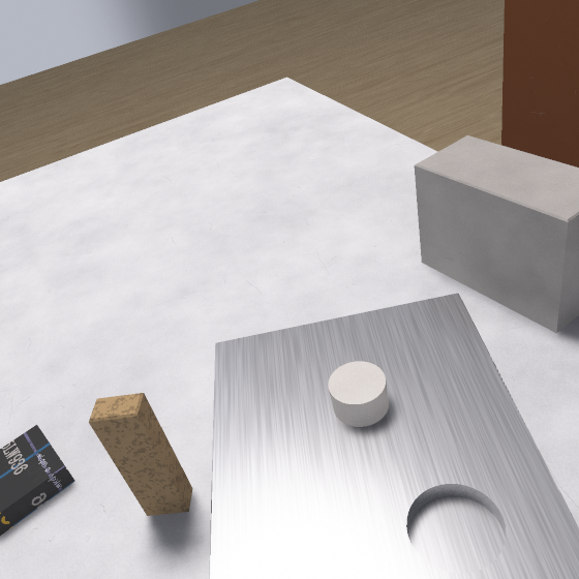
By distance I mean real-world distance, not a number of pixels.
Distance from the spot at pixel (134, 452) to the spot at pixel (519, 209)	19 centimetres
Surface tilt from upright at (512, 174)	90 degrees
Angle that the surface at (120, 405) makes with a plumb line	90 degrees
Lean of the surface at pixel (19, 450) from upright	77 degrees
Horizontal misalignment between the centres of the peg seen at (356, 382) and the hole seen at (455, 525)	7 centimetres
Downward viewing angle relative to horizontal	37 degrees
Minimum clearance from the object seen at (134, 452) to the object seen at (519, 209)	18 centimetres
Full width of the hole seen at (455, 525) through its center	3 centimetres
